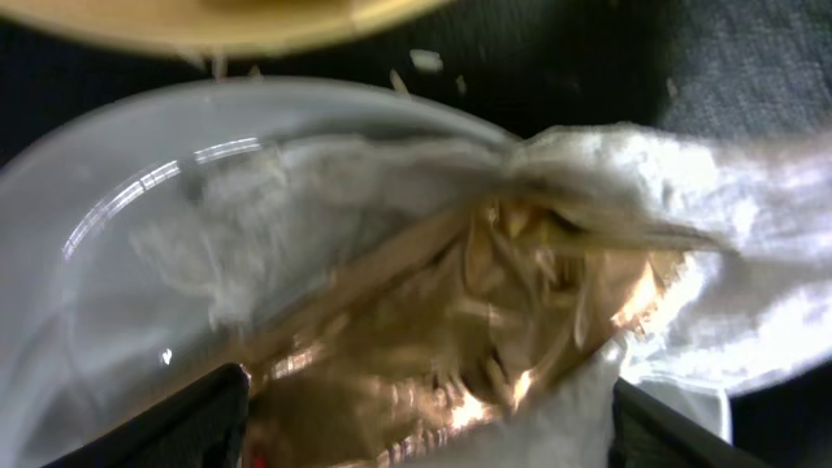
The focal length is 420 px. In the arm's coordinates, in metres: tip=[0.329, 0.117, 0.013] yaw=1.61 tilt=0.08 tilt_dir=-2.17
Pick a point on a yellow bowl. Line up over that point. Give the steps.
Yellow bowl: pixel (238, 27)
Spot straight below the gripper: (411, 387)
Gap right in the picture ≈ -0.036 m
Gap up in the picture ≈ 0.074 m
Picture right, in the arm's axes = (cos(yaw), sin(yaw)) = (cos(1.61), sin(1.61)) = (-0.039, 0.999)
Picture up, in the arm's axes = (-sin(yaw), cos(yaw)) = (-0.999, -0.039)
Move = gap right · picture right + gap up · picture up = -0.036 · (-0.039, 0.999) + 0.074 · (-0.999, -0.039) = (-0.073, -0.039) m
New position = tip + move = (0.329, 0.117) + (-0.073, -0.039) = (0.256, 0.078) m
Distance to move = √((-0.073)² + (-0.039)²) = 0.083 m
Lined up to begin with (within 0.02 m)? 0.083 ≥ 0.02, so no
